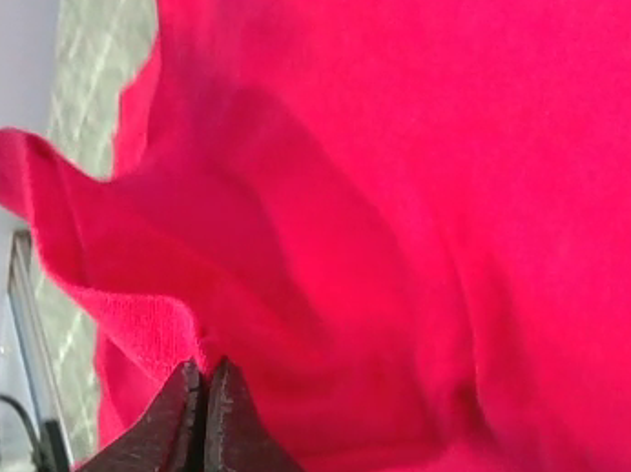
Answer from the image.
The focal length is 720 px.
Determine the distance from the spot at pixel [278, 288] to the spot at pixel [95, 172]. (Unit: meters) Round it.
0.24

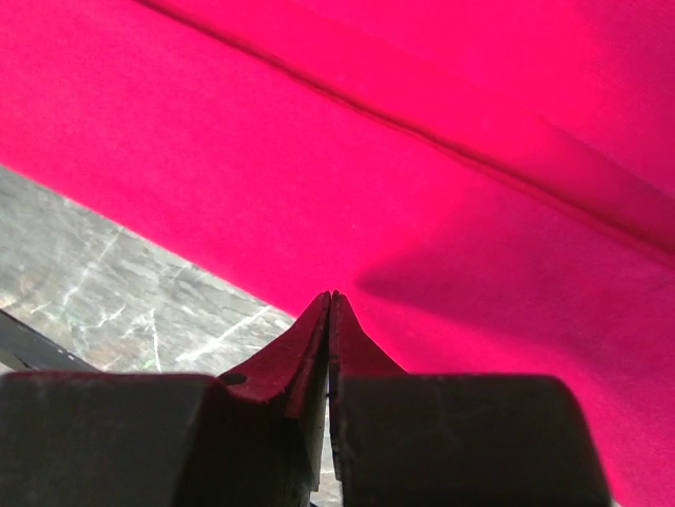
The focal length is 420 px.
Determine the distance from the spot at pixel [322, 203] to the spot at pixel [555, 307]. (Unit: meters) Round it.
0.08

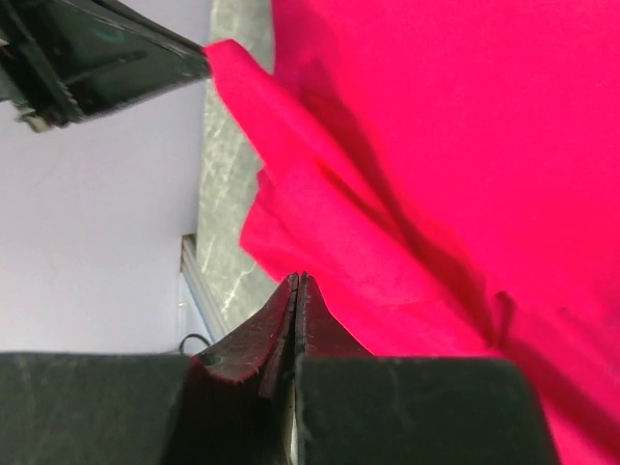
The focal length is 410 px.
Determine the distance from the spot at pixel [450, 288] to the spot at pixel [1, 359]. (Unit: meters) Round it.
0.18

